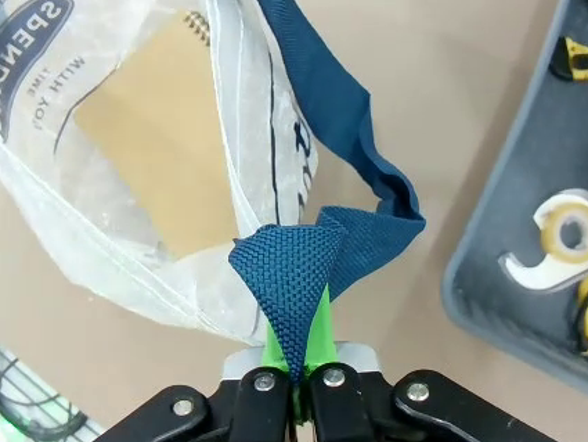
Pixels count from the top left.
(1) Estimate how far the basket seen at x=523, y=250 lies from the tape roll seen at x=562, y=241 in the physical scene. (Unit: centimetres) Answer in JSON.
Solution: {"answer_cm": 3.5}
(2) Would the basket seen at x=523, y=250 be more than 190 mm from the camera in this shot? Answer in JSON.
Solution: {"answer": true}
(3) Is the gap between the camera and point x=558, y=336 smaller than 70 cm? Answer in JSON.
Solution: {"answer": true}
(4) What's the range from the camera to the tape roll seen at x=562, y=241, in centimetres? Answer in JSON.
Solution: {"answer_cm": 37.0}
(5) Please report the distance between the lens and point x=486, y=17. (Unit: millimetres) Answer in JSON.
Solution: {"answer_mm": 397}
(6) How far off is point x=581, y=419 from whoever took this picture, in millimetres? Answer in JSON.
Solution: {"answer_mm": 352}
